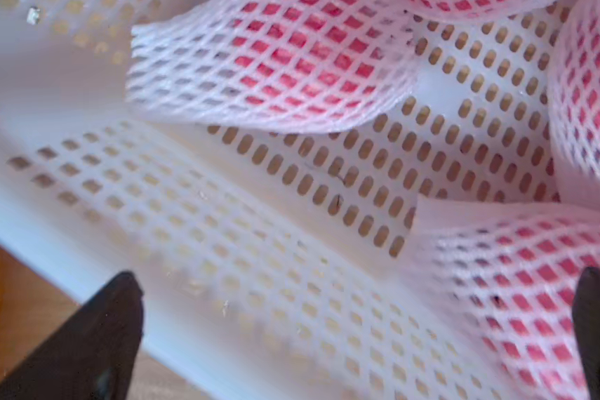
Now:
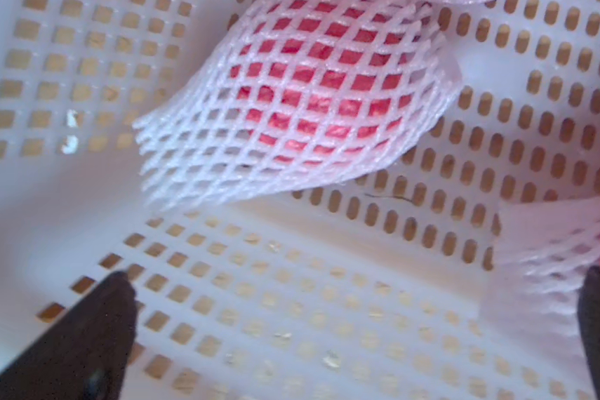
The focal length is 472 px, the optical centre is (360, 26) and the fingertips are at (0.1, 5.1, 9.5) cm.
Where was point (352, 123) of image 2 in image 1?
[325, 90]
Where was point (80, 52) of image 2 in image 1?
out of view
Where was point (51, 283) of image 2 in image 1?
[22, 141]
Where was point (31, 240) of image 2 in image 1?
[8, 96]
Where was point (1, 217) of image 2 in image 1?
out of view
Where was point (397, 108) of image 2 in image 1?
[361, 92]
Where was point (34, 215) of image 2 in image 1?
[16, 76]
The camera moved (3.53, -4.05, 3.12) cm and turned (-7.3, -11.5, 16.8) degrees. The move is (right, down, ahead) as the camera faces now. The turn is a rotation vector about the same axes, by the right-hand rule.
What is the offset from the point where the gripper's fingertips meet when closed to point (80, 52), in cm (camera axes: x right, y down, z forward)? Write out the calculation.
Same point in image 1: out of view, so can't triangulate
Depth by eye ≈ 18.8 cm
Right of the camera = (x - centre x) * depth / focal length = (80 - 360) * 18.8 / 472 = -11.2 cm
Down from the camera = (y - centre y) * depth / focal length = (52 - 26) * 18.8 / 472 = 1.0 cm
Offset = (right, down, depth) - fingertips = (-11.2, 1.0, 18.8) - (0.1, 5.1, 9.5) = (-11.3, -4.1, 9.3) cm
Would closing now pinch that exact spot? no
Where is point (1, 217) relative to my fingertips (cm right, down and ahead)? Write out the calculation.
Same point in image 1: out of view, so can't triangulate
Depth by eye ≈ 16.8 cm
Right of the camera ≈ -12.8 cm
Down from the camera ≈ 6.4 cm
Offset = (right, down, depth) - fingertips = (-12.8, 6.4, 16.8) - (0.1, 5.1, 9.5) = (-12.9, 1.3, 7.3) cm
Would closing now pinch that exact spot? no
